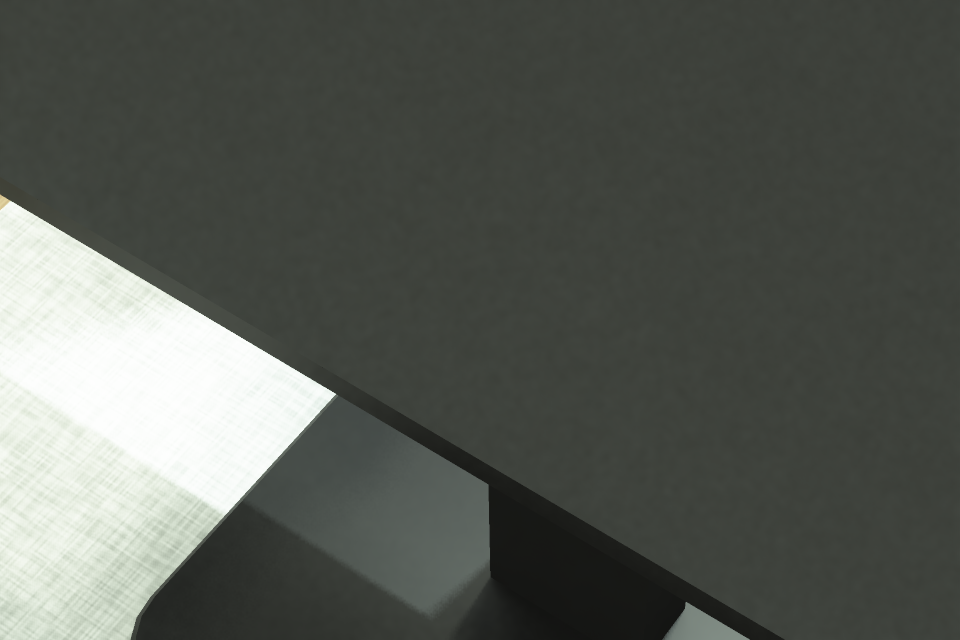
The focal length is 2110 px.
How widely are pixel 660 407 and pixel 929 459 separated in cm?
7.5

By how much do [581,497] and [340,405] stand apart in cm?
15.2

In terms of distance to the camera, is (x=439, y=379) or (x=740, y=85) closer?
(x=740, y=85)

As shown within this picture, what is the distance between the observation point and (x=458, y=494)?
0.67 metres

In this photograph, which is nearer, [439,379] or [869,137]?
[869,137]

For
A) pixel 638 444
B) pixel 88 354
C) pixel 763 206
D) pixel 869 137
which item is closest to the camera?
pixel 869 137

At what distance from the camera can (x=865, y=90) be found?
0.39 m

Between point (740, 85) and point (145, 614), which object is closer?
point (740, 85)

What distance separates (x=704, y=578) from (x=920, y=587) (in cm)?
7.4

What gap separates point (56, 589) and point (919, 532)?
11.85 inches

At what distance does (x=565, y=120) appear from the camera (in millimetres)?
449

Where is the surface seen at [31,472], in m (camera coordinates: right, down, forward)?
(-0.146, 0.050, 0.689)

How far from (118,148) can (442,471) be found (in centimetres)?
15.9

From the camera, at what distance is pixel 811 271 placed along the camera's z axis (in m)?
0.43

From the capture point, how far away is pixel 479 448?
57.5 cm

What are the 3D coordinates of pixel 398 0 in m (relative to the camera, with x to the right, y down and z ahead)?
(-0.018, -0.069, 0.456)

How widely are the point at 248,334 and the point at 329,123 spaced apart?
0.12 metres

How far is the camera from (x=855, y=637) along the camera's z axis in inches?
20.56

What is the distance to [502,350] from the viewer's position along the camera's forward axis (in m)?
0.53

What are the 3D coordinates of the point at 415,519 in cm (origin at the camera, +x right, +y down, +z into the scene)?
(-2.0, 6.3, 66.4)

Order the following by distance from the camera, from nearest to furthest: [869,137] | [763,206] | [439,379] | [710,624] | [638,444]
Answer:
[869,137] → [763,206] → [638,444] → [439,379] → [710,624]

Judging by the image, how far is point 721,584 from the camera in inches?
21.46

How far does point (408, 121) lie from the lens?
19.12 inches
